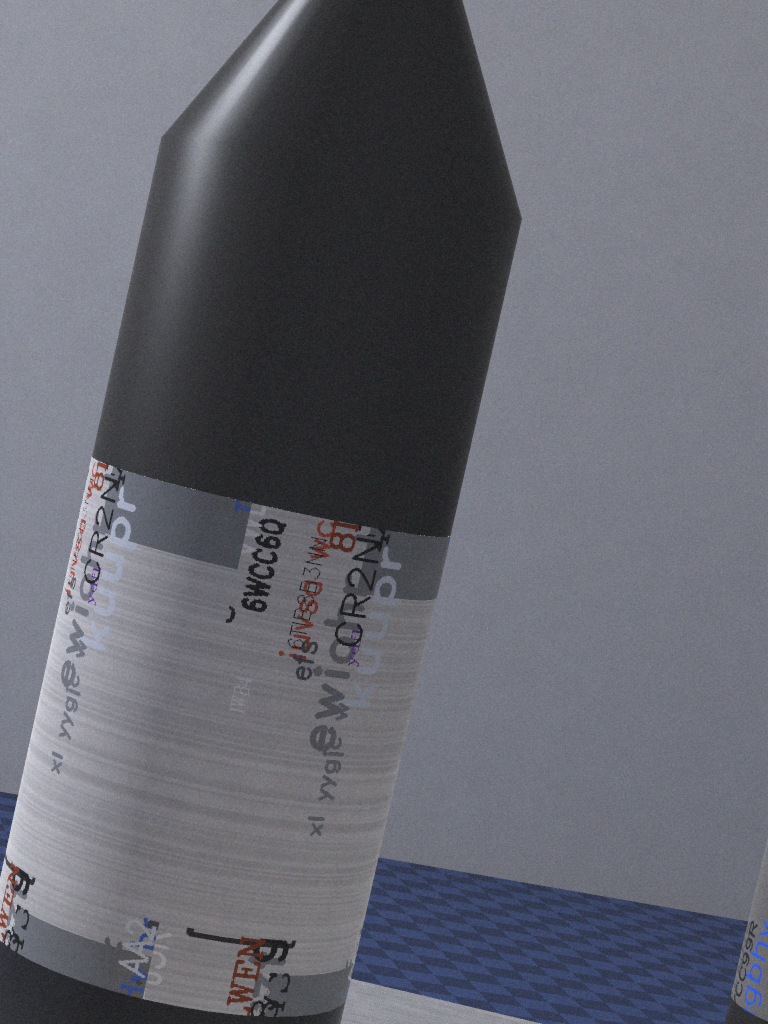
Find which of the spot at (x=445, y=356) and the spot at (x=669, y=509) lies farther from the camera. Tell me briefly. The spot at (x=669, y=509), I'd say.
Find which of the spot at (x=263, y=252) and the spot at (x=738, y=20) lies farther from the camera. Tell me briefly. The spot at (x=738, y=20), I'd say.
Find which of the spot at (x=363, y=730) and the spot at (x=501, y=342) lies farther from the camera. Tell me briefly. The spot at (x=501, y=342), I'd say.
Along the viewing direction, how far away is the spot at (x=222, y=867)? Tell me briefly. Roughly 58.6 cm from the viewpoint.
